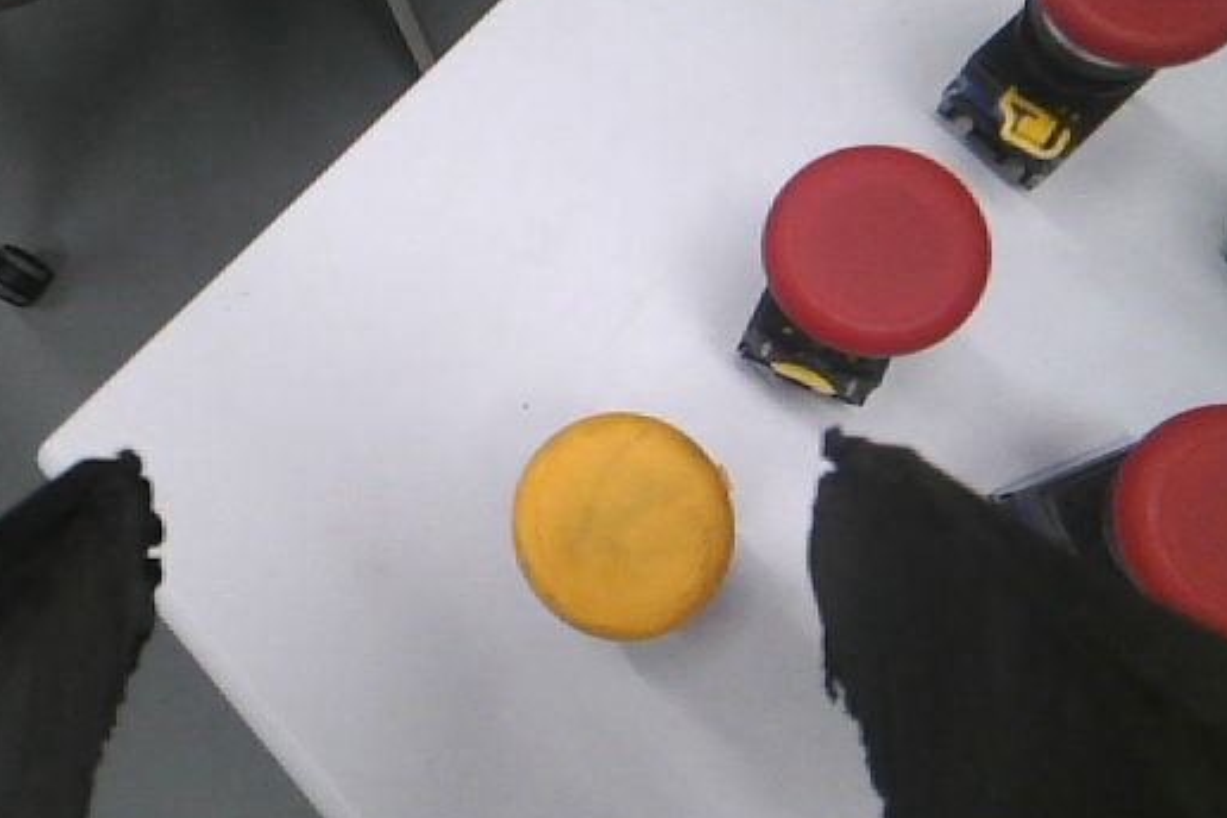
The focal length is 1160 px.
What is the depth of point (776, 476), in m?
0.27
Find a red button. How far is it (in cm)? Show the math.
Position in the image: (876, 238)
Edges: (764, 250), (990, 250)
Size in pixels = 990 - 764 = 226 px
Real size: about 3.8 cm
Depth = focal length * real size / size in pixels = 1160 * 3.8 / 226 = 19.5 cm
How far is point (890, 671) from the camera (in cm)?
10.5
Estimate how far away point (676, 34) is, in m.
0.30
